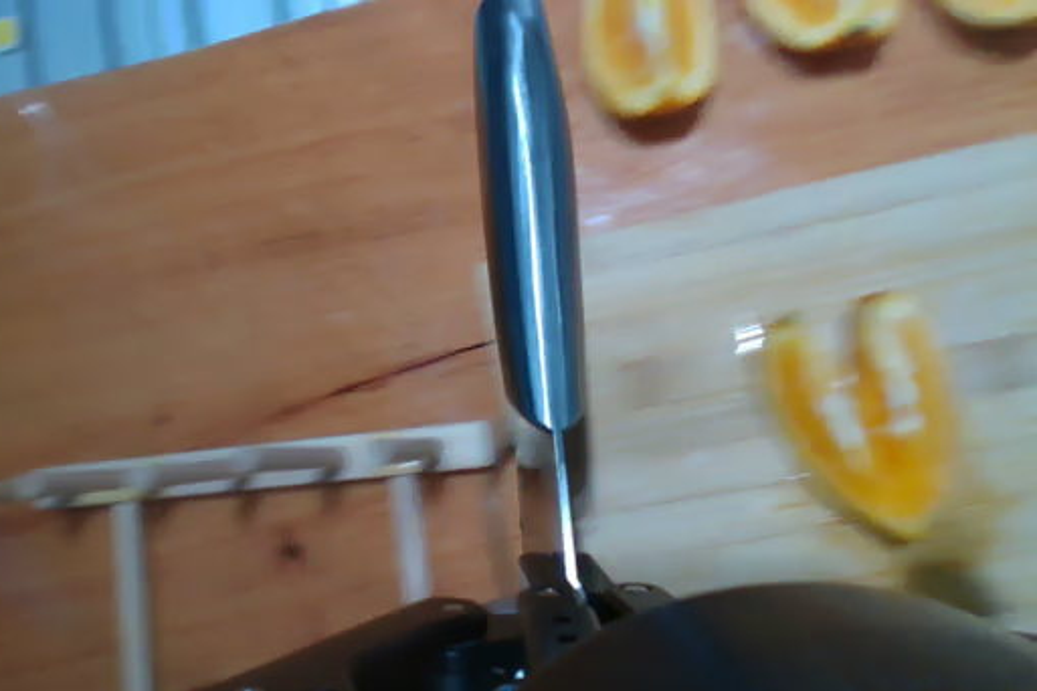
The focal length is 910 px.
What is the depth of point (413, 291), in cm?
41.1
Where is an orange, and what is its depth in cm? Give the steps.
Position in the image: (647, 37)
Endpoints: (585, 58), (716, 58)
Size in the image = 716 − 585 = 131 px
Actual size ≈ 5.4 cm
Distance = focal length × actual size ÷ size in the image = 910 × 5.4 ÷ 131 = 37.5 cm
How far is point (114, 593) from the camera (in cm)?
43.9
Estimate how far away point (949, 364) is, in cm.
33.3
